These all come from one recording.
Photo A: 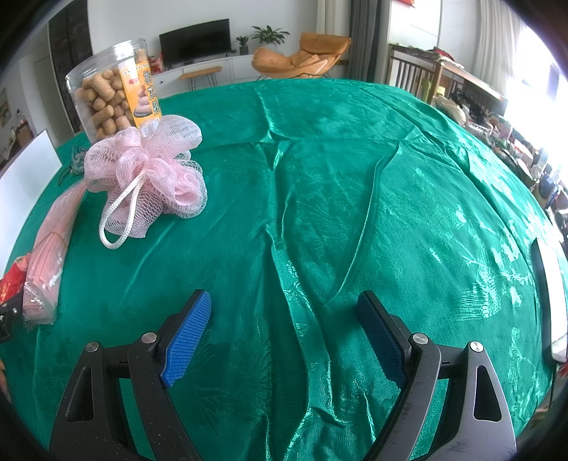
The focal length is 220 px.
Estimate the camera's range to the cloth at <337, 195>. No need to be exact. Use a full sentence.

The photo places the cloth at <337, 195> at a depth of 16cm.

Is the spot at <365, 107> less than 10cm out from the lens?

No

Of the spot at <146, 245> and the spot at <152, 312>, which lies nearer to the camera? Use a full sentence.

Of the spot at <146, 245> and the spot at <152, 312>, the one in front from the camera's view is the spot at <152, 312>.

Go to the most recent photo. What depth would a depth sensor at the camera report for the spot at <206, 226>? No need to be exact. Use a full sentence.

The photo places the spot at <206, 226> at a depth of 15cm.

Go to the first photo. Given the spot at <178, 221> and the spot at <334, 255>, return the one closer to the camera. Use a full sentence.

Of the spot at <178, 221> and the spot at <334, 255>, the lower depth value goes to the spot at <334, 255>.

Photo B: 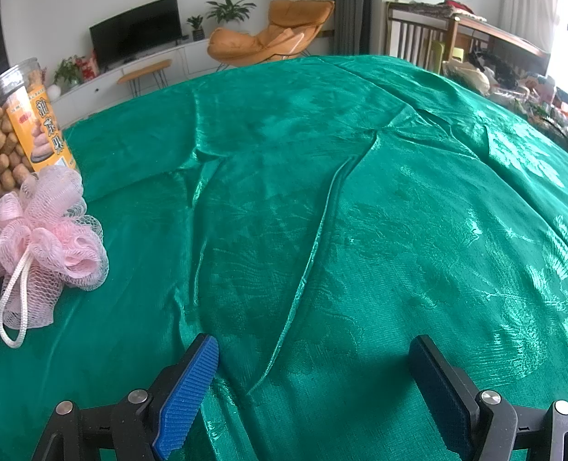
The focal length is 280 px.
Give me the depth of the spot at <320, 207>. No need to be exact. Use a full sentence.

Relative to the camera, the spot at <320, 207> sits at a depth of 17cm.

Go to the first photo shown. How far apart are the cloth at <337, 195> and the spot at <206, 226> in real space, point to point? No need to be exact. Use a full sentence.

Going straight from the cloth at <337, 195> to the spot at <206, 226> covers 10cm.

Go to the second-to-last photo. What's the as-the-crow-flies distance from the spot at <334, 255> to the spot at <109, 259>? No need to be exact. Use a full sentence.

Measured point to point, the spot at <334, 255> and the spot at <109, 259> are 17cm apart.

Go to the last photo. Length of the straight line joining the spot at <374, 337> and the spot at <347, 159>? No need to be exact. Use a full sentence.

As the crow flies, the spot at <374, 337> to the spot at <347, 159> is 14cm.

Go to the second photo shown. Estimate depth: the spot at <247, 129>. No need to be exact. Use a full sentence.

The estimated depth of the spot at <247, 129> from the camera is 25cm.

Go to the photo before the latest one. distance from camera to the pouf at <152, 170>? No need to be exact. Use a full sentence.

From where the picture was taken, the pouf at <152, 170> is about 12cm away.

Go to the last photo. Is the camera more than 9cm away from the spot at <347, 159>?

Yes

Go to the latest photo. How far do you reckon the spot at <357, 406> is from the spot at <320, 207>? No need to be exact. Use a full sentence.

Measured in 3D, the distance from the spot at <357, 406> to the spot at <320, 207> is 11cm.

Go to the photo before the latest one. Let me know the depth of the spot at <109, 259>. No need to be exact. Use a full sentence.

Along the camera's viewing axis, the spot at <109, 259> is 13cm out.

